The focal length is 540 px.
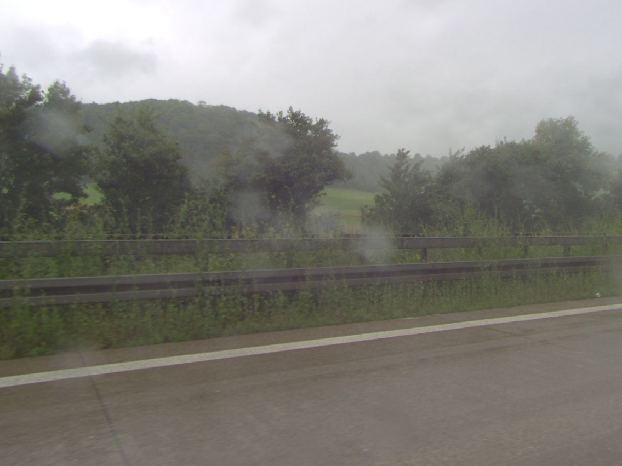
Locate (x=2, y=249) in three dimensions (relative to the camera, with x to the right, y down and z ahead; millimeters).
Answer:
(-3467, 180, 6137)

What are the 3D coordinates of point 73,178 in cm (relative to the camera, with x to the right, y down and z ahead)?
(-1239, -276, 2823)

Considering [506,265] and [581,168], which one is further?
[581,168]

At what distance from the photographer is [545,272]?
1028 centimetres

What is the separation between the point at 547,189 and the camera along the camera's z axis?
5139 cm

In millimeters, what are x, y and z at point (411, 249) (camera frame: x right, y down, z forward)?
(1796, 280, 9618)

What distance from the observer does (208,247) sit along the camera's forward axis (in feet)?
24.5

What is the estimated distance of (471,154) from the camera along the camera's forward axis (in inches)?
1754

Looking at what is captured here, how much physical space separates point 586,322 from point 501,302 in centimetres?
176

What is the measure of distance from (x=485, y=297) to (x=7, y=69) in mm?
27117

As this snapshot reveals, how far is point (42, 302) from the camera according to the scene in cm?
628

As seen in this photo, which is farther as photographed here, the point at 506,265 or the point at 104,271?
the point at 506,265

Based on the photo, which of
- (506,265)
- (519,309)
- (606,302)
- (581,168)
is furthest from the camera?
(581,168)

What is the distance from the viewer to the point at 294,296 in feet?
25.6

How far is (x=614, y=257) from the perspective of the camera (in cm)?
1146

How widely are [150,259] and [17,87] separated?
22.1m

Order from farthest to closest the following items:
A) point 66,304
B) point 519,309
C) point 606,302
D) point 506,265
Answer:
point 506,265 > point 606,302 > point 519,309 > point 66,304

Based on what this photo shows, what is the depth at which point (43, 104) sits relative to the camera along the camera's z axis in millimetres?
26229

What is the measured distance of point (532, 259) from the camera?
10.2 m

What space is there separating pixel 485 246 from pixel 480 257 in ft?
1.42

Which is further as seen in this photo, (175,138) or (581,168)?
(581,168)

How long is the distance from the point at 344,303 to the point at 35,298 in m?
3.99

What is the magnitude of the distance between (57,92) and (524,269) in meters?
24.8
